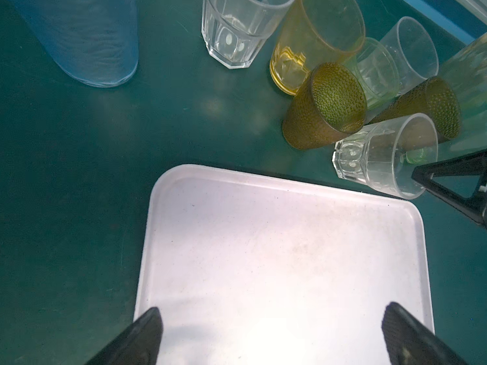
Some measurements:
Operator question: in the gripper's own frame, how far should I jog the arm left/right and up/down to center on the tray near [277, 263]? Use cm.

right: 0.8 cm, down: 8.9 cm

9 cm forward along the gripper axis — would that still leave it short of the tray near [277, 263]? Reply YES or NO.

YES

